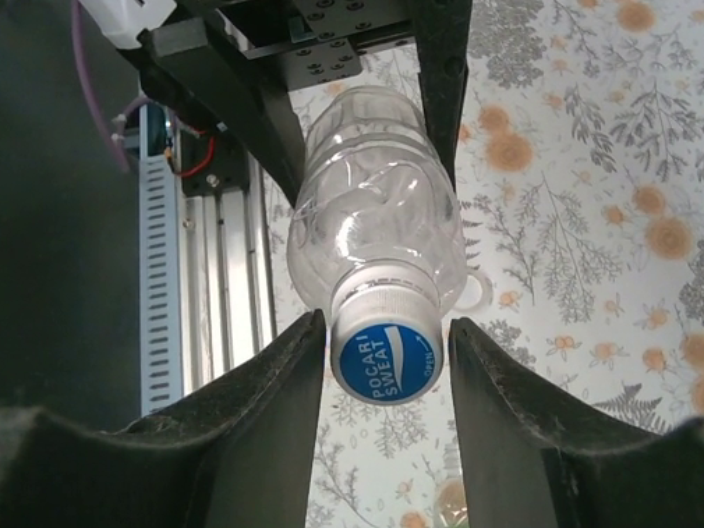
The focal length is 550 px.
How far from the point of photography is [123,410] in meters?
0.526

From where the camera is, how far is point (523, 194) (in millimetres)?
530

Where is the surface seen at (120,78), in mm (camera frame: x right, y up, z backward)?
(-271, 218, -659)

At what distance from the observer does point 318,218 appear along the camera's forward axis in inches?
7.27

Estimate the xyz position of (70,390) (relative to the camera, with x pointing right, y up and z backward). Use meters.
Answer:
(-0.267, -0.121, -0.541)

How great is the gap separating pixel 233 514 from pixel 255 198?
0.526 m

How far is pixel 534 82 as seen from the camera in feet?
1.866

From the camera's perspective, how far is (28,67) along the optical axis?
2.252ft

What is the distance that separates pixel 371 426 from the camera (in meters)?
0.483

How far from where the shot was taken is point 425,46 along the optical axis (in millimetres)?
197

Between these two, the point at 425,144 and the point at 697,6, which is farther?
the point at 697,6

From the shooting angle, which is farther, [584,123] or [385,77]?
[385,77]

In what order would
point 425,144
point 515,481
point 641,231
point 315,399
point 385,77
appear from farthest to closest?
point 385,77 → point 641,231 → point 425,144 → point 315,399 → point 515,481

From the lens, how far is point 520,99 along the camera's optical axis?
565 mm

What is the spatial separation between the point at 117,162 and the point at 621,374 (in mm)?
557

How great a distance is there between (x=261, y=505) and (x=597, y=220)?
1.647ft

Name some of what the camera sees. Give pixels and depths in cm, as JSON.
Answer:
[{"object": "blue cap", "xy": [386, 351], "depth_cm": 13.8}]

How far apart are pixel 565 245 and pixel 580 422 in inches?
18.30
